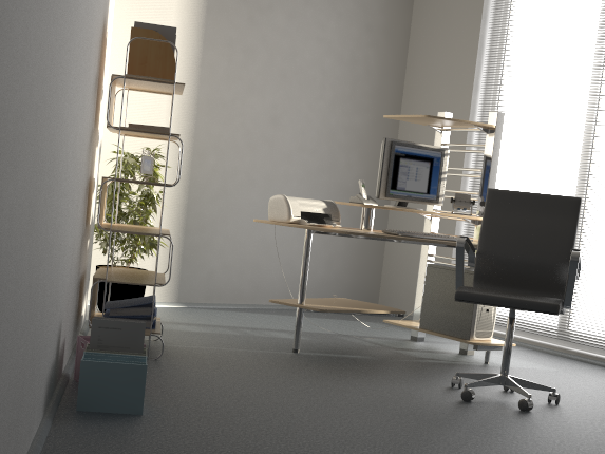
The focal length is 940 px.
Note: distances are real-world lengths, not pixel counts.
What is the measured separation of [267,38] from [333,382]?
11.0 ft

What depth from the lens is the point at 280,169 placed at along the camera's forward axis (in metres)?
7.27

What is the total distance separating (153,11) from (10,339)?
185 inches

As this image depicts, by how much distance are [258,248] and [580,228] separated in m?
2.39

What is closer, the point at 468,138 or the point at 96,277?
the point at 96,277

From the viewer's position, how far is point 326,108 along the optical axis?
7482mm

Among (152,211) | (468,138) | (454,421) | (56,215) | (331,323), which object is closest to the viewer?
(56,215)

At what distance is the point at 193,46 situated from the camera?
674cm

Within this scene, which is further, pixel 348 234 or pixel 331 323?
pixel 331 323

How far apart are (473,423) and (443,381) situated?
0.95 metres

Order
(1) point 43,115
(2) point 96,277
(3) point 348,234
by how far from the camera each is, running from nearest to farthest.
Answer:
(1) point 43,115 → (2) point 96,277 → (3) point 348,234

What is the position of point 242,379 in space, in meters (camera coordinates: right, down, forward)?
(-0.29, 0.72, 4.41)

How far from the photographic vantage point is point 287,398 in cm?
410

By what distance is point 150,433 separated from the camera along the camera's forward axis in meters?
3.28

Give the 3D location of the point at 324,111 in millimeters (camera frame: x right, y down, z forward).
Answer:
(176, -911, 7474)

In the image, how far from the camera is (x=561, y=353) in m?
6.40

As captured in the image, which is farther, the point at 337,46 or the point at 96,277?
the point at 337,46

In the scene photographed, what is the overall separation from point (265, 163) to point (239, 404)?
3.53 meters

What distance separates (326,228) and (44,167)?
2770 mm

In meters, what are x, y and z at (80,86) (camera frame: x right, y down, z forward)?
(-0.84, -0.53, 3.59)

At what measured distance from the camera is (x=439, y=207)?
636cm

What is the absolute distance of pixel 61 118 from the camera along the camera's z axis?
2.96 m

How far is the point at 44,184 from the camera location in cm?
263
